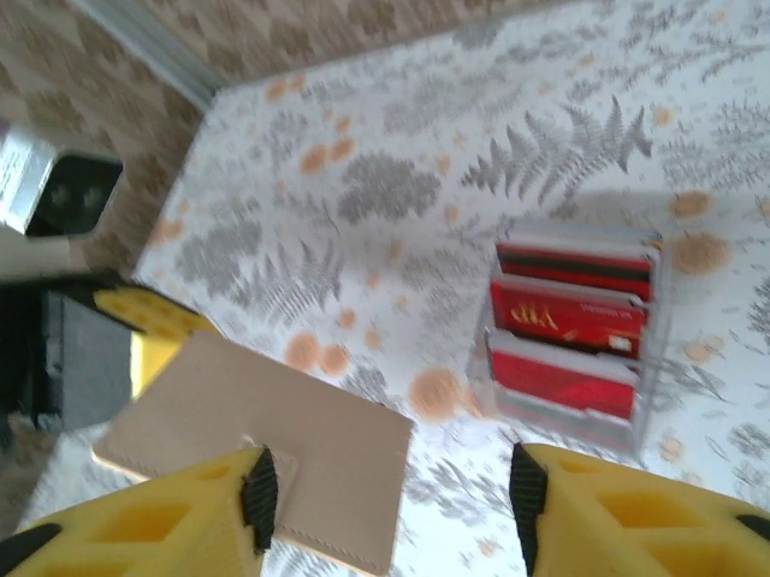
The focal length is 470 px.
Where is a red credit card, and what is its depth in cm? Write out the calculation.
Pixel: (586, 319)
Edges: (492, 304), (643, 328)
Apparent size = √((643 − 492)² + (328 − 304)²) = 153 px
True size ≈ 9.1 cm
Distance = focal length × true size / apparent size = 470 × 9.1 / 153 = 28.0 cm
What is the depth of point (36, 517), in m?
0.56
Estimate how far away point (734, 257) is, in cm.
29.9
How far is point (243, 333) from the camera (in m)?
0.50
